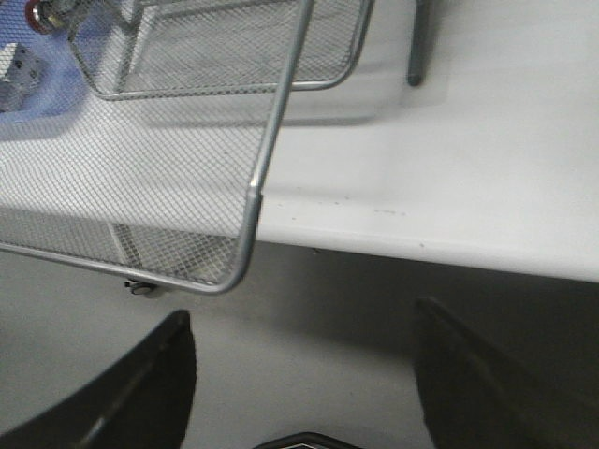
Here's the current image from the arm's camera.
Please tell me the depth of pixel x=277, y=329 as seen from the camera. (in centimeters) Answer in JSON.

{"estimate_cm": 112.8}

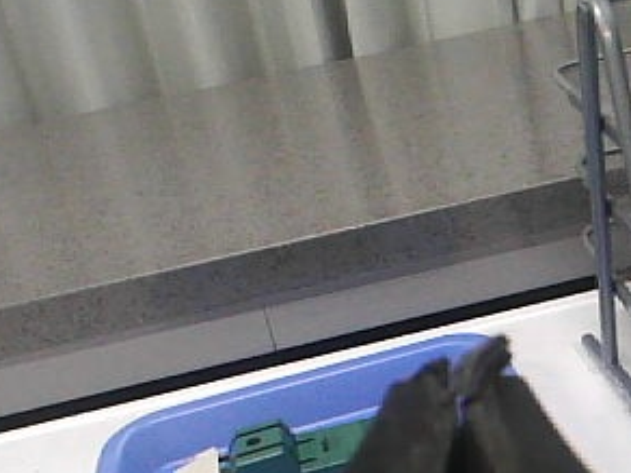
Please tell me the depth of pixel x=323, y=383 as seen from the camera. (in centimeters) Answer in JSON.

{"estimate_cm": 70.1}

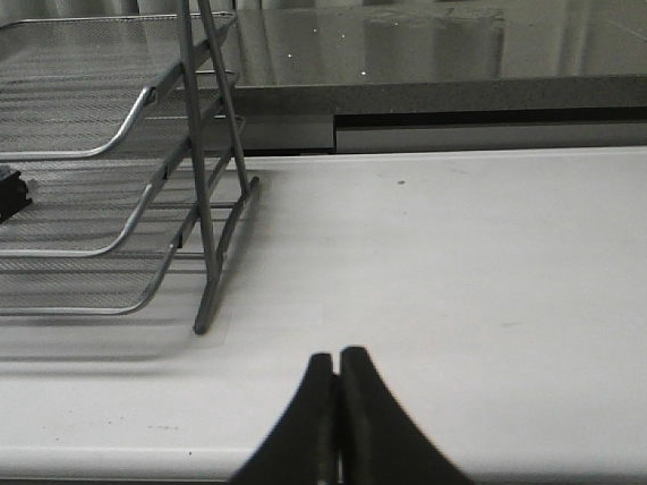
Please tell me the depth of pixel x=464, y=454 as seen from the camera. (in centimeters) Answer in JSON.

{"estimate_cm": 34.1}

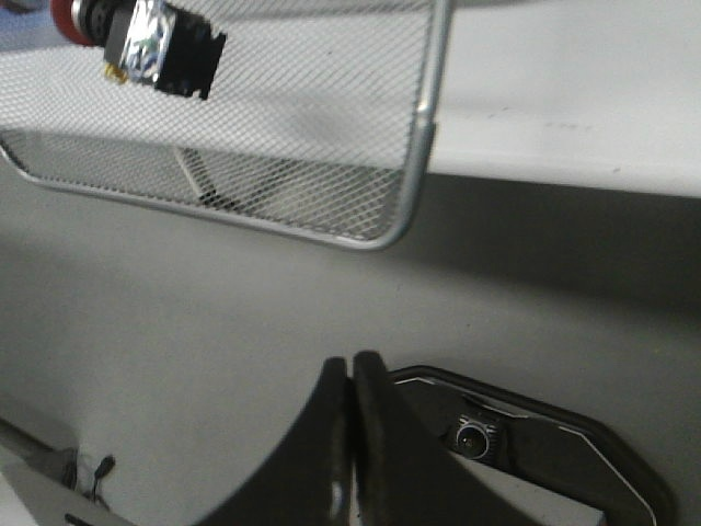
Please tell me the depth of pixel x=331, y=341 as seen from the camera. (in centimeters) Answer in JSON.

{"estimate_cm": 116.0}

